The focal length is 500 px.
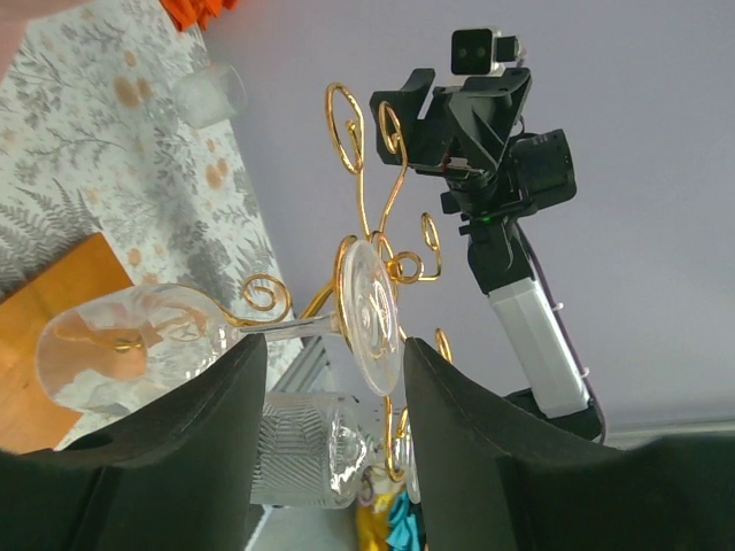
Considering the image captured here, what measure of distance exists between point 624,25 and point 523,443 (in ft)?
2.818

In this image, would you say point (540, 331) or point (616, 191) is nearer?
point (540, 331)

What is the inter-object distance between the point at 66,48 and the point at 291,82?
414mm

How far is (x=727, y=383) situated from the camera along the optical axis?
0.886 metres

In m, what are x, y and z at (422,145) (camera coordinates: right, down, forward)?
(0.049, -0.120, 0.457)

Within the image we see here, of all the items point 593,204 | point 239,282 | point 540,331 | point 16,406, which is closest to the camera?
point 16,406

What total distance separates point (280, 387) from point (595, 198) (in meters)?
0.611

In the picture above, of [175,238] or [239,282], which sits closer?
[175,238]

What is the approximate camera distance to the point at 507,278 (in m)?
0.523

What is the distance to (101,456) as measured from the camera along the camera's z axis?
2.32 inches

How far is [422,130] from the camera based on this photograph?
460 millimetres

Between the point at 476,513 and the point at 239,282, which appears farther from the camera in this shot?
the point at 239,282

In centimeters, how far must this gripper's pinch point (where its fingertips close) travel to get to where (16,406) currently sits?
36.1

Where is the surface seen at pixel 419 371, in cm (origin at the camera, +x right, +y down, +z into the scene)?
(1.2, 2.3, 11.6)

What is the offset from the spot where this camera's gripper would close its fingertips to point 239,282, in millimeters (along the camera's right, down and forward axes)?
(-194, -8, 622)

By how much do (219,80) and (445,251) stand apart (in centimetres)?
48.7

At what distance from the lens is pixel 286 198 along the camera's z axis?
94.0cm

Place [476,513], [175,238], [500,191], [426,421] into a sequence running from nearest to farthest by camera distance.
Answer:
1. [476,513]
2. [426,421]
3. [500,191]
4. [175,238]

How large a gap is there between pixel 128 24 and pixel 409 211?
0.522m

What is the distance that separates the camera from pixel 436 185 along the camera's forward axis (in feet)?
2.881

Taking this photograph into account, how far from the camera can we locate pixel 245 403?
0.365 ft

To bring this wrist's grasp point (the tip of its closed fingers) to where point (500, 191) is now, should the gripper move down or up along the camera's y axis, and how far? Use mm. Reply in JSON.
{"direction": "up", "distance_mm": 104}

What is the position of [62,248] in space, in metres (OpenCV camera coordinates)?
(-0.299, -0.026, 0.465)

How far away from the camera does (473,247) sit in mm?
527

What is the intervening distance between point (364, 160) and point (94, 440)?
0.852m

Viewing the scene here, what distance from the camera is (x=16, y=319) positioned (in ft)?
1.274

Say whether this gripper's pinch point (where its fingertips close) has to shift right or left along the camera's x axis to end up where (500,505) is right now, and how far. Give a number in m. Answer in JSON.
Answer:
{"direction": "right", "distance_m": 0.026}
